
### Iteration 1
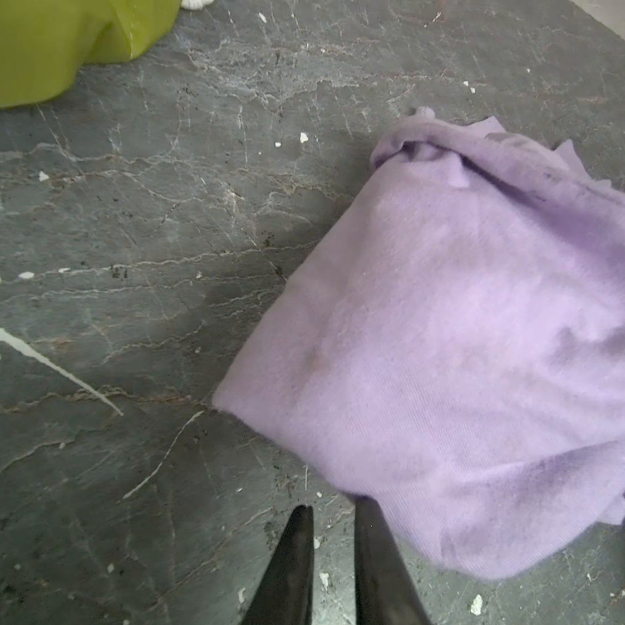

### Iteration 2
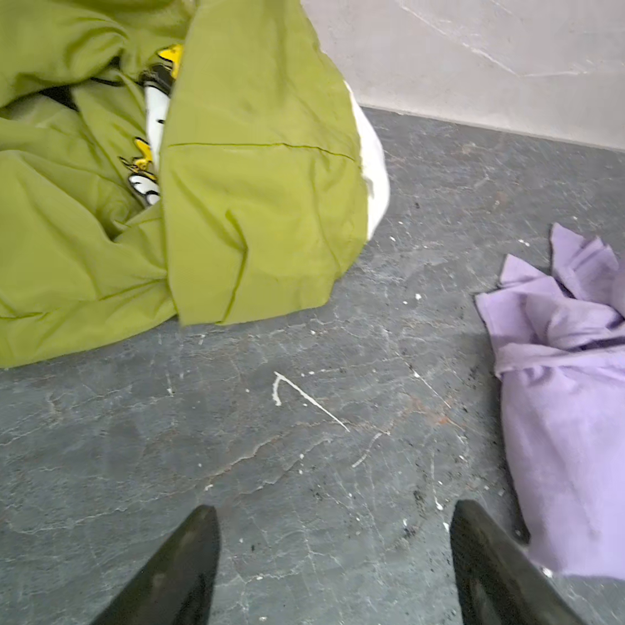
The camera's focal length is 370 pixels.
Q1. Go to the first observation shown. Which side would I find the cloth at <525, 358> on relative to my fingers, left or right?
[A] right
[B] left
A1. A

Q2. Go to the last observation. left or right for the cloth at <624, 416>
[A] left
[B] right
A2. B

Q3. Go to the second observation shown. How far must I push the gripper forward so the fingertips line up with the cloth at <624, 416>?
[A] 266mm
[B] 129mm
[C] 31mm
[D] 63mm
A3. B

